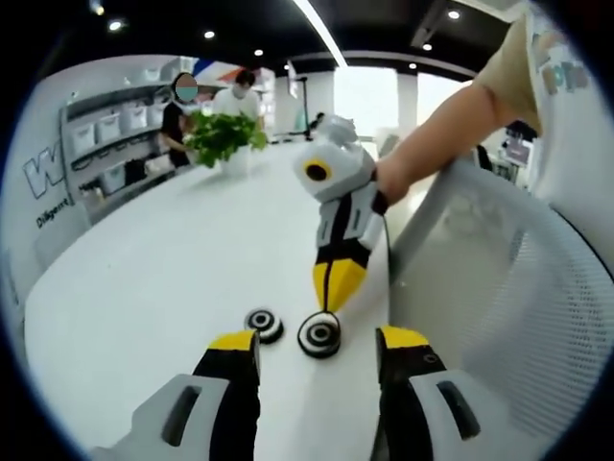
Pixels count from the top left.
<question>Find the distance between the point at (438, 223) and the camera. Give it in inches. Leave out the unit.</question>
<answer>10.3</answer>
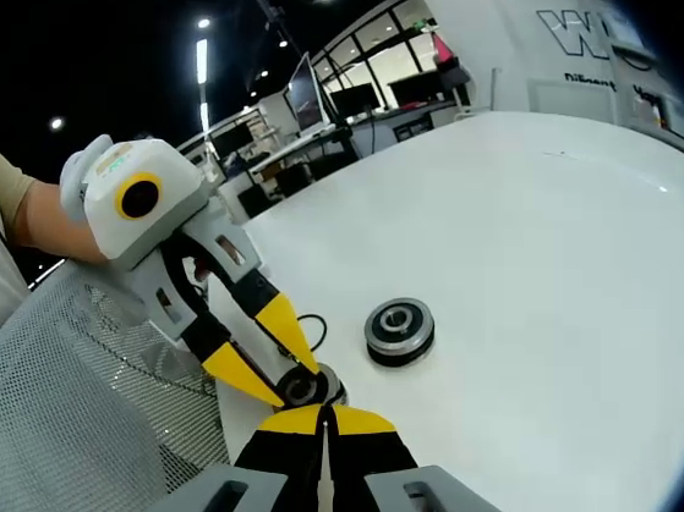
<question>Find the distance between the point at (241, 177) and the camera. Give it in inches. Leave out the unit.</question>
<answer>105.1</answer>
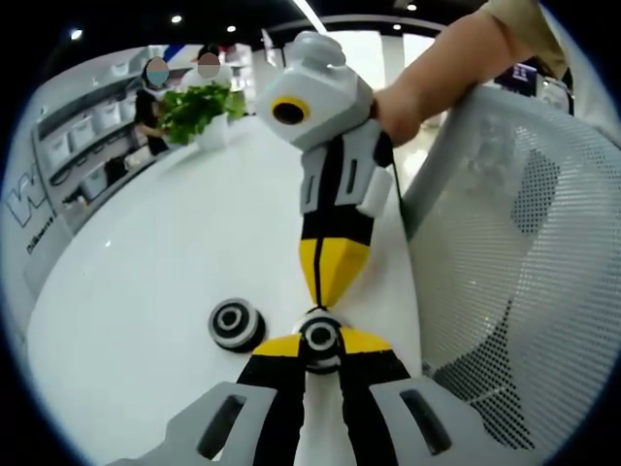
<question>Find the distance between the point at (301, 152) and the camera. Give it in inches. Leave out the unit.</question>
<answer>17.9</answer>
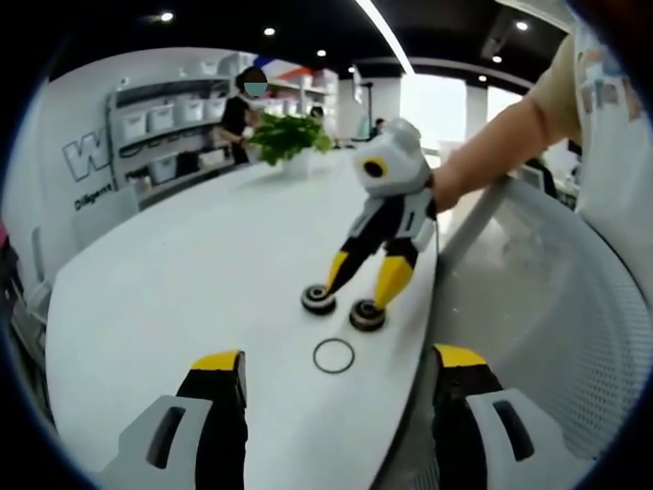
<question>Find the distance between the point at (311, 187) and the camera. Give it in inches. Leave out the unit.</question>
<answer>29.6</answer>
